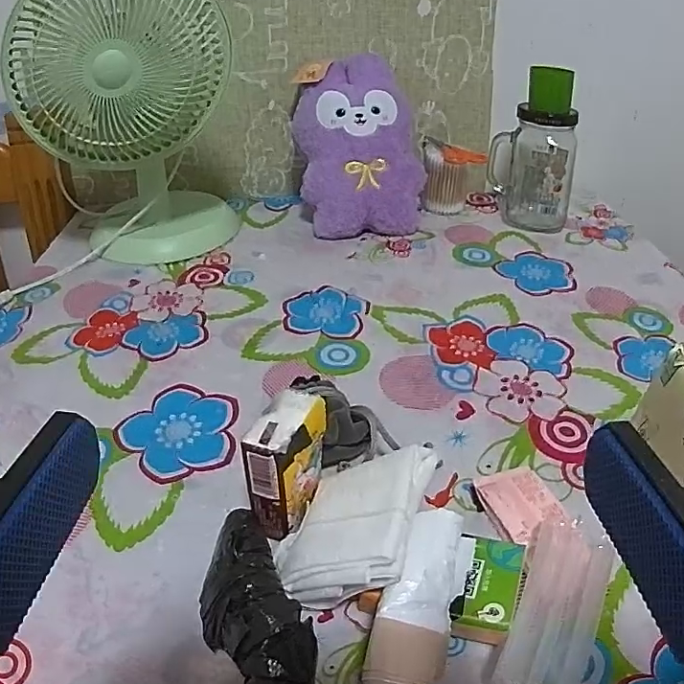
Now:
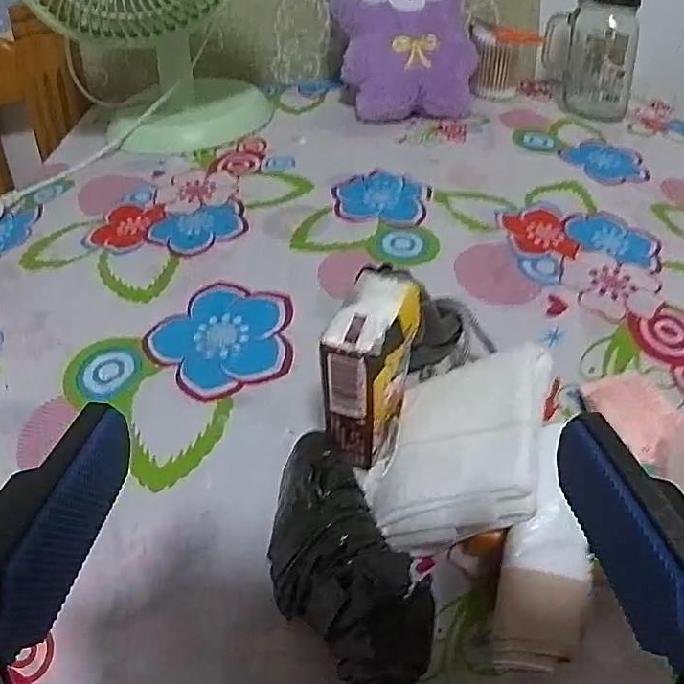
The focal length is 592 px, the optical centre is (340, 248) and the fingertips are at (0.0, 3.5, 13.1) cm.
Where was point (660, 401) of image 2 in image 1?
[544, 493]
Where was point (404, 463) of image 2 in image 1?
[307, 536]
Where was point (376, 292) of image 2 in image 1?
[289, 404]
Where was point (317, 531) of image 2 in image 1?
[231, 581]
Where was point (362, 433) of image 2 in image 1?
[278, 512]
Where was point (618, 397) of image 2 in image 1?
[504, 489]
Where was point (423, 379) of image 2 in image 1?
[337, 472]
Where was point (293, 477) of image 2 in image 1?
[220, 543]
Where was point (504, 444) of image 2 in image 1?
[380, 525]
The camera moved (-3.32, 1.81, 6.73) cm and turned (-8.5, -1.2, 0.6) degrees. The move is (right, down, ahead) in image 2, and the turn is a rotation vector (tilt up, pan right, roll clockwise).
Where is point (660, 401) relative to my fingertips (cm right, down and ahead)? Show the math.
Match in image 1: (544, 493)
Lens distortion: too large to triangulate
Depth ≈ 26.0 cm
Right of the camera ≈ 16.2 cm
Down from the camera ≈ 7.7 cm
From the fingertips = (right, down, depth) − fingertips = (16.2, 7.7, 26.0) − (0.0, 3.5, 13.1) = (16.2, 4.2, 12.9) cm
Between the fingers? no
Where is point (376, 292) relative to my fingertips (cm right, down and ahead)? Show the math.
Match in image 1: (289, 404)
Lens distortion: small
Corrected for the turn = (289, 404) rotated by (8.5, 1.2, -0.6) degrees = (304, 313)
Shift in x = 304 − 376 = -72 px
Pixels from centre = 304 − 340 = -36 px
Depth = (focal length × move right − pixels from centre × move ahead) / shift = (592 × (-3.32) − (-36) × 6.73) / (-72) = (-1965.44 − (-242.28)) / (-72) = -1723.16 / (-72) = 23.9 cm
Right of the camera = (x − centre x) × depth / focal length = (376 − 340) × 23.9 / 592 = 1.5 cm
Down from the camera = (y − centre y) × depth / focal length = (292 − 248) × 23.9 / 592 = 1.8 cm
From the fingertips = (right, down, depth) − fingertips = (1.5, 1.8, 23.9) − (0.0, 3.5, 13.1) = (1.5, -1.7, 10.8) cm
Between the fingers? no
